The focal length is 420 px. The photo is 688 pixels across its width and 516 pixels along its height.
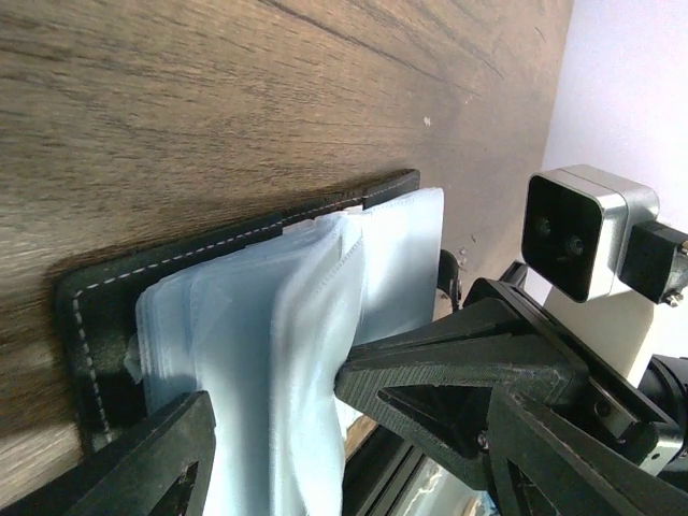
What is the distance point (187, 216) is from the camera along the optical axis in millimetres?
92

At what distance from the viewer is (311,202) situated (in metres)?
0.130

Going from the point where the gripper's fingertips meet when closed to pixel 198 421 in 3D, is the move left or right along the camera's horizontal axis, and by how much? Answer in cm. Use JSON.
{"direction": "left", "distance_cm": 3.1}

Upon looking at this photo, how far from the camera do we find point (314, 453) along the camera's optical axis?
0.441 ft

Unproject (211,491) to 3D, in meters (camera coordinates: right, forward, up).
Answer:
(-0.033, 0.100, -0.055)

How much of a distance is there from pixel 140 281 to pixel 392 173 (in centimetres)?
12.1

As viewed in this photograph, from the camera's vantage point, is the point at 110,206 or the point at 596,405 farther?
the point at 596,405

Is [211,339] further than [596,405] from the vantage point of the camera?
No

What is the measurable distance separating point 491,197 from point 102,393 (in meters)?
0.337

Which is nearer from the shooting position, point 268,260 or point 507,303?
point 268,260

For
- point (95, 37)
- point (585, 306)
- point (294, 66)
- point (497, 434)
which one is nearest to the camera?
point (95, 37)

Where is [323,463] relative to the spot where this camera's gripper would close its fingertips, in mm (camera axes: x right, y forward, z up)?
(-9, 46, -33)

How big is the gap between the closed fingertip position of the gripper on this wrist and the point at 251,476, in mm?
35

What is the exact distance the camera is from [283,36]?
0.346ft

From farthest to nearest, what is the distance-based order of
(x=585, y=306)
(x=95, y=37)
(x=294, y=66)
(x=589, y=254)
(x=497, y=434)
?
(x=585, y=306) > (x=589, y=254) > (x=294, y=66) > (x=497, y=434) > (x=95, y=37)

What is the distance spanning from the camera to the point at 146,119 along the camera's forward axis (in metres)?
0.079

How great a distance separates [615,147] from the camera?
23.36 inches

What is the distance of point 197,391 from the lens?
9.0cm

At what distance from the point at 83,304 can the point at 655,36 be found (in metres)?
0.720

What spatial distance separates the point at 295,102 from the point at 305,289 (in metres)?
0.051

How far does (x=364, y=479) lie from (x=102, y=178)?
0.220 m

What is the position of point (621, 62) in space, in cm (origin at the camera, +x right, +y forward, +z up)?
(37.3, 56.8, 27.2)

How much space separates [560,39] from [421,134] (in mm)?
443

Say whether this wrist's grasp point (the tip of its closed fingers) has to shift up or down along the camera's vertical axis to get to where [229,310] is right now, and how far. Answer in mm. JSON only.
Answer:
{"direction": "up", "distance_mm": 24}

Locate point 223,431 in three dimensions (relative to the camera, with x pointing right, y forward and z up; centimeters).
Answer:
(-2.9, 9.8, -4.0)

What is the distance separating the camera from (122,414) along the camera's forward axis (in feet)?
0.275

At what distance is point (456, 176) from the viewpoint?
0.843ft
